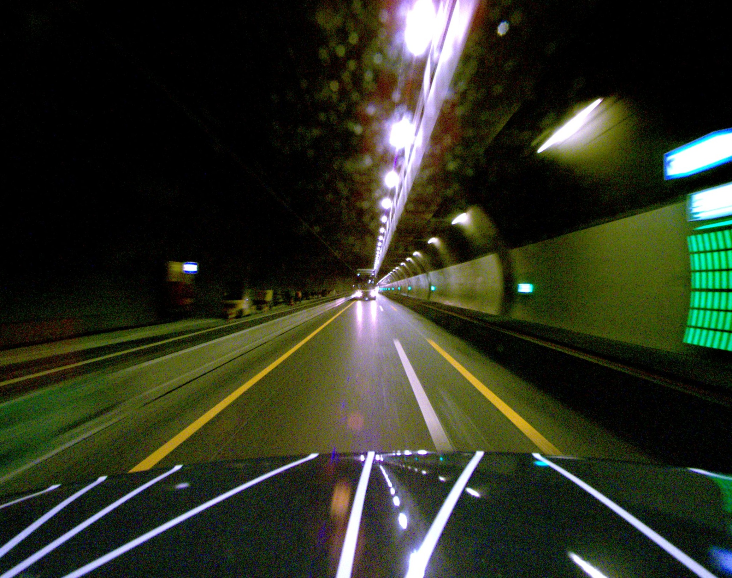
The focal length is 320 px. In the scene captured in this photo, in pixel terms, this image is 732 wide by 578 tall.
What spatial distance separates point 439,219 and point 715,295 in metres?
14.3

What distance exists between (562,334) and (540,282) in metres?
2.76

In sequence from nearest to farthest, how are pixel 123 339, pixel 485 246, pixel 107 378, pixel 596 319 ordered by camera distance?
pixel 107 378 < pixel 596 319 < pixel 123 339 < pixel 485 246

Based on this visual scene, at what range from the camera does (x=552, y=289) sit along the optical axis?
36.3 ft

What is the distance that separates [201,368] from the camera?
5946 mm

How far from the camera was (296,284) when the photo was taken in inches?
1754

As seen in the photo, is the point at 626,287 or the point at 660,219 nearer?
the point at 660,219

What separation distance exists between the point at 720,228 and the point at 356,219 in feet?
87.4

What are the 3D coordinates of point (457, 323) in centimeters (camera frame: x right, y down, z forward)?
(393, 149, 1374)

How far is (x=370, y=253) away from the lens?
192 ft

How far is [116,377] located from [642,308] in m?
11.4

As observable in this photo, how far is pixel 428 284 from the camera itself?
119ft

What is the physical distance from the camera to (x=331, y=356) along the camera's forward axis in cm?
793

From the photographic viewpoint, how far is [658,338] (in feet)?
22.1

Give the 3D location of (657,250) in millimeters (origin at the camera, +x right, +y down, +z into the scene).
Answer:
(6272, -816, 6791)

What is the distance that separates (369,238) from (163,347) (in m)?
33.7

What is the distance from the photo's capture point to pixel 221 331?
44.6 ft

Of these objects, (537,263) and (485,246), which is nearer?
(537,263)

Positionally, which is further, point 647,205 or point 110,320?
point 110,320

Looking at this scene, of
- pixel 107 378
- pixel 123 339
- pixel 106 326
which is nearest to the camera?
pixel 107 378

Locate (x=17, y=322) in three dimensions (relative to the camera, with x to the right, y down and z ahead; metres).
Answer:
(-10.29, 1.00, 9.70)

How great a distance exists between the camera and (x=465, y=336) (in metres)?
10.3

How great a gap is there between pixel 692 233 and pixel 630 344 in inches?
108
